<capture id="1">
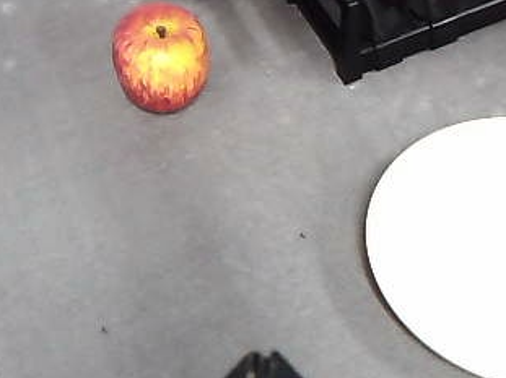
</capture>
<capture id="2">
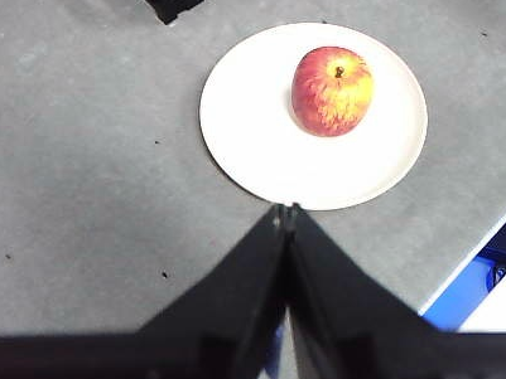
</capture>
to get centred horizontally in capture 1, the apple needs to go right.
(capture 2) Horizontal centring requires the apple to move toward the left.
